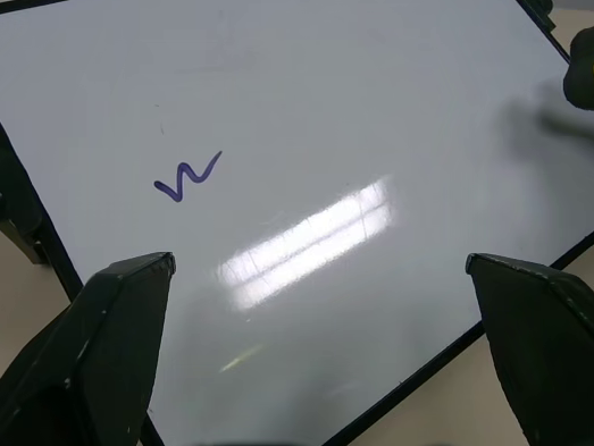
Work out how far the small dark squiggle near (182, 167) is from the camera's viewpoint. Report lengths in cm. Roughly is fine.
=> 17cm
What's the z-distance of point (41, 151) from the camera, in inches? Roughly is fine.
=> 6in
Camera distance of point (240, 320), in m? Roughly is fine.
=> 0.15m
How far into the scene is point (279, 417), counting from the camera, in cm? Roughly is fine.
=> 14cm
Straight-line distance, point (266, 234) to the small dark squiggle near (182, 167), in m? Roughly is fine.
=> 0.04m
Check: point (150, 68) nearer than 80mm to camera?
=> No
